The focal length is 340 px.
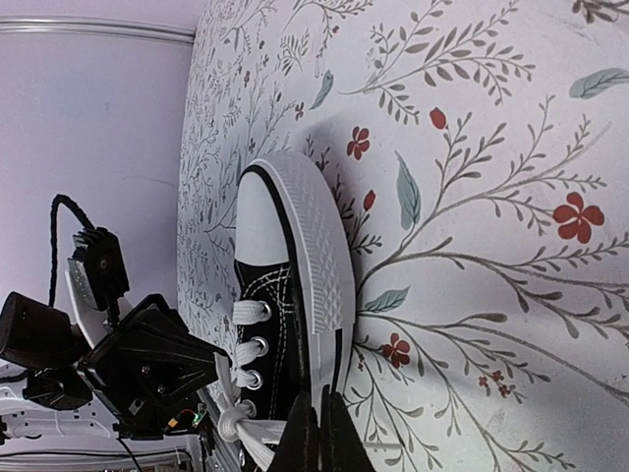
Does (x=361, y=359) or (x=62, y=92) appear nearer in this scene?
(x=361, y=359)

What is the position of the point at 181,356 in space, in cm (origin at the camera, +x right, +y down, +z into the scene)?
(-8.8, 8.0, 19.7)

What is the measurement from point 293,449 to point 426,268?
81 millimetres

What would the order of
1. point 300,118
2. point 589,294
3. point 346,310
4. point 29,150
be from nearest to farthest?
point 589,294 → point 346,310 → point 300,118 → point 29,150

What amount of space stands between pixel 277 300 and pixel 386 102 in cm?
9.9

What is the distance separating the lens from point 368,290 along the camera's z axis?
0.485ft

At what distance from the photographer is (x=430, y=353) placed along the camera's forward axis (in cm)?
11.6

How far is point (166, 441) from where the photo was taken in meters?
0.679

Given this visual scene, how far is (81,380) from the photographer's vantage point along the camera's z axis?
259 millimetres

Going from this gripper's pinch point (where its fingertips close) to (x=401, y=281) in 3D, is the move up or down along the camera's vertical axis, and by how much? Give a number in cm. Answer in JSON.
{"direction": "up", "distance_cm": 3.3}

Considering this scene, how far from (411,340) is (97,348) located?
21.6 centimetres

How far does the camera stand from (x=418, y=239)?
0.407ft

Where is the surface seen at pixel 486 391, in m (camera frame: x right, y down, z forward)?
(0.057, 0.053, 0.094)

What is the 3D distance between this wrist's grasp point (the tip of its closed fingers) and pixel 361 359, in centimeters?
6.1

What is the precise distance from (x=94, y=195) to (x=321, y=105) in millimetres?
635

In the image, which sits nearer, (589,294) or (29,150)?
(589,294)

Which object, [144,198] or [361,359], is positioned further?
[144,198]

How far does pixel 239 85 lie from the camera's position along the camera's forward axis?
31.5 cm

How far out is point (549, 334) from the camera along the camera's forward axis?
7.7 cm

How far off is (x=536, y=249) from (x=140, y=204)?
2.396 ft

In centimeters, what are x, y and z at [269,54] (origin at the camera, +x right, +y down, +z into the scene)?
(-3.9, -15.0, 25.2)

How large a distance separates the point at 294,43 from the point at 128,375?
10.59 inches

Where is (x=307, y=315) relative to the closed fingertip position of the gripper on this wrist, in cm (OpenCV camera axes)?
(-0.5, -1.8, 4.5)

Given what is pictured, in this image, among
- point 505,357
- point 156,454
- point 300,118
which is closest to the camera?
point 505,357

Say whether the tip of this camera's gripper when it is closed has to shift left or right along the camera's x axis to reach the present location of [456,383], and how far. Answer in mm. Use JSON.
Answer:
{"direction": "right", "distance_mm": 49}

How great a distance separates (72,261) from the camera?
0.580 ft

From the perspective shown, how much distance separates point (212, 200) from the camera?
0.387m
